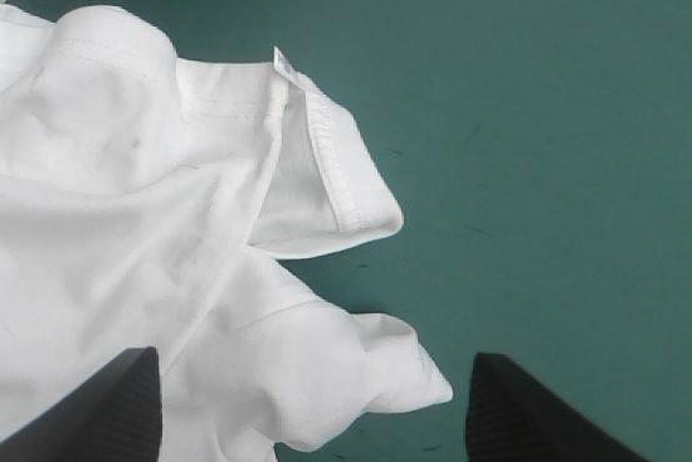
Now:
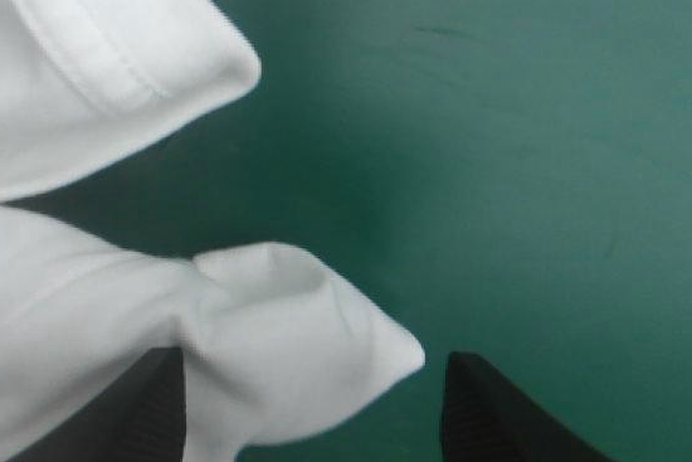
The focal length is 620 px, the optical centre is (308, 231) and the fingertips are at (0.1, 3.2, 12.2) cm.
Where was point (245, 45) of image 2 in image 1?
[400, 214]
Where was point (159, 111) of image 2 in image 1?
[355, 234]
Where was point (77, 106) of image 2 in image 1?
[331, 223]
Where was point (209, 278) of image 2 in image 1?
[356, 322]
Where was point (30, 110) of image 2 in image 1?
[313, 221]
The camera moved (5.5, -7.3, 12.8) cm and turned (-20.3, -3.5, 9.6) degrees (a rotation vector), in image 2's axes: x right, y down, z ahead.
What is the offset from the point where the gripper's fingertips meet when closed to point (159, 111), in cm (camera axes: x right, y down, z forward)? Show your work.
Match in image 1: (355, 234)
Lens distortion: small
With the camera's turn undone = (355, 234) rotated by (20.3, 3.5, -9.6) degrees = (378, -7)
Shift in x = 378 − 159 = 219 px
Pixels from centre = 378 − 308 = 70 px
Depth = (focal length × move right − pixels from centre × move ahead) / shift = (620 × 5.5 − 70 × 12.8) / 219 = (3410 − 896) / 219 = 2514 / 219 = 11.5 cm
Right of the camera = (x − centre x) × depth / focal length = (159 − 308) × 11.5 / 620 = -2.8 cm
Down from the camera = (y − centre y) × depth / focal length = (111 − 231) × 11.5 / 620 = -2.2 cm
From the fingertips = (right, down, depth) − fingertips = (-2.8, -2.2, 11.5) − (0.1, 3.2, 12.2) = (-2.9, -5.4, -0.7) cm
Between the fingers? no
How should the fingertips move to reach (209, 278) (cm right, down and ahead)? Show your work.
Match in image 1: (356, 322)
Lens distortion: small
With the camera's turn undone = (356, 322) rotated by (20.3, 3.5, -9.6) degrees = (392, 88)
Shift in y = 88 − 278 = -190 px
Pixels from centre = 88 − 231 = -143 px
Depth = (focal length × move down − pixels from centre × move ahead) / shift = (620 × (-7.3) − (-143) × 12.8) / (-190) = (-4526 − (-1830.4)) / (-190) = -2695.6 / (-190) = 14.2 cm
Right of the camera = (x − centre x) × depth / focal length = (209 − 308) × 14.2 / 620 = -2.3 cm
Down from the camera = (y − centre y) × depth / focal length = (278 − 231) × 14.2 / 620 = 1.1 cm
From the fingertips = (right, down, depth) − fingertips = (-2.3, 1.1, 14.2) − (0.1, 3.2, 12.2) = (-2.4, -2.1, 2.0) cm
Between the fingers? no
